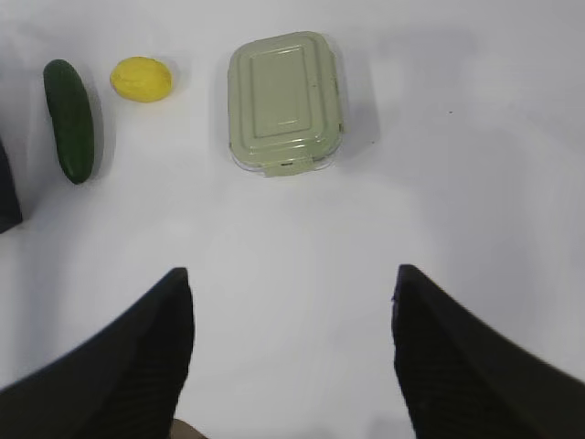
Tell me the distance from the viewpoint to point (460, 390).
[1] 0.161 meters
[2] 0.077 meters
2
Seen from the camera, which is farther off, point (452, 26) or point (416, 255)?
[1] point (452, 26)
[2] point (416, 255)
1
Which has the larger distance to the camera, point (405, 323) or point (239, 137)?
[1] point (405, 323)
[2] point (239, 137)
2
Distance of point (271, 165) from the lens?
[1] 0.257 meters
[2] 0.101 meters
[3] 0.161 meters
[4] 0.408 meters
4
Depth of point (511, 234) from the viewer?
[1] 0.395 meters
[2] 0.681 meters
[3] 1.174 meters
1
